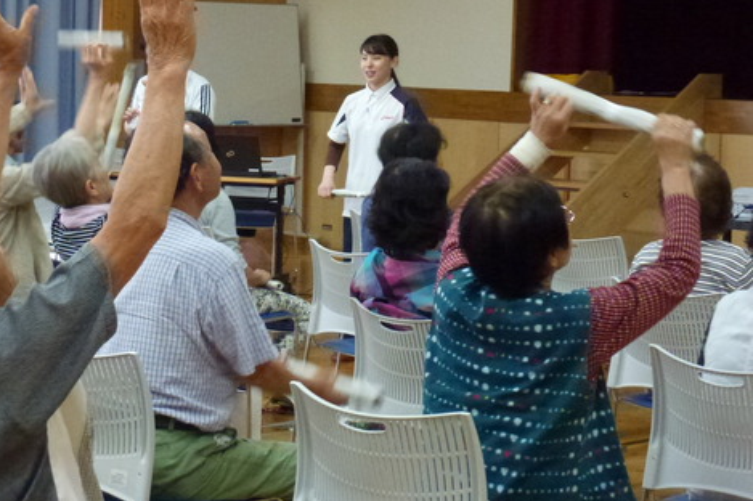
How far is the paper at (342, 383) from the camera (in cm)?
472.0
